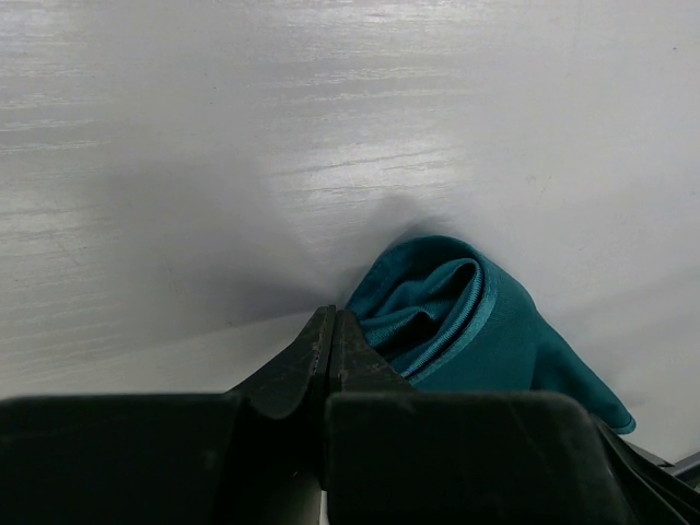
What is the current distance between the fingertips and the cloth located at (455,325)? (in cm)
roughly 4.1 centimetres
